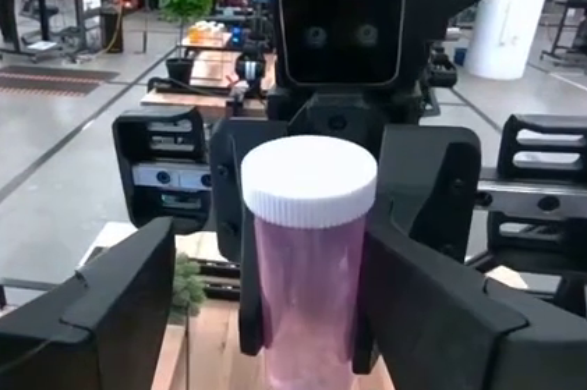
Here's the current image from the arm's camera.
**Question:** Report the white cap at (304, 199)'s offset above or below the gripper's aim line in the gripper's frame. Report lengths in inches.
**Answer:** 0.7 inches up

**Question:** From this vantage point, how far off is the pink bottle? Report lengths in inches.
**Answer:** around 3.8 inches

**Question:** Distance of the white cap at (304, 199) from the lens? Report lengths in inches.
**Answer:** around 3.5 inches

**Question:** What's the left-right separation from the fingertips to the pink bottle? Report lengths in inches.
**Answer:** 0.2 inches right

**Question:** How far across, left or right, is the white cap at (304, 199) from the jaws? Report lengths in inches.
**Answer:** 0.2 inches right

